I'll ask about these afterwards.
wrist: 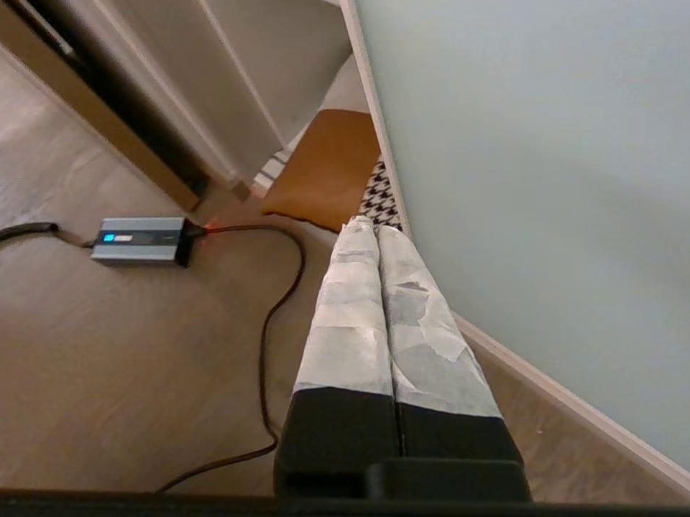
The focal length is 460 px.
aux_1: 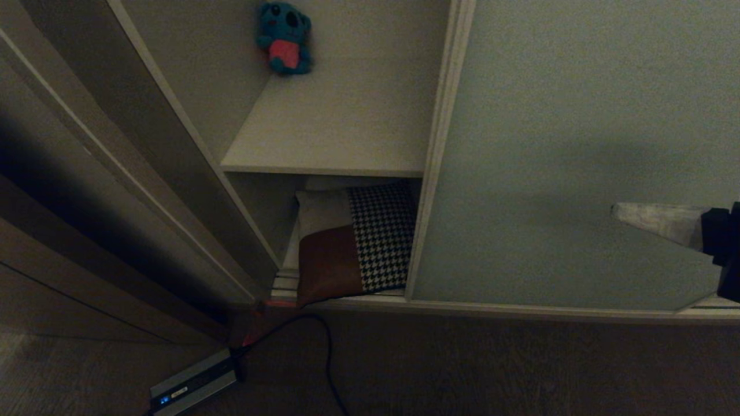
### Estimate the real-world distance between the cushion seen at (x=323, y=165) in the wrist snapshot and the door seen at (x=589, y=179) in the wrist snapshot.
0.562 m.

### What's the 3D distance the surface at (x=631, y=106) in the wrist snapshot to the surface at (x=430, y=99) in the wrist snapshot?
0.137 m.

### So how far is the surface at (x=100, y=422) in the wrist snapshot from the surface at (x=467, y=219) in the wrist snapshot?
0.868 m.

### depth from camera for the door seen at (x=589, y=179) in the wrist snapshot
0.283 m.

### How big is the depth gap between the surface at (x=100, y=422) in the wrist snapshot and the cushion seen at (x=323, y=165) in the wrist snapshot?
0.125 m.

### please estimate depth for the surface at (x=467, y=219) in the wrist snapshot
0.447 m.

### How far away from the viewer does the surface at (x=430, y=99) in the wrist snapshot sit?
0.328 m.

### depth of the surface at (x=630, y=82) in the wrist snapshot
0.210 m.

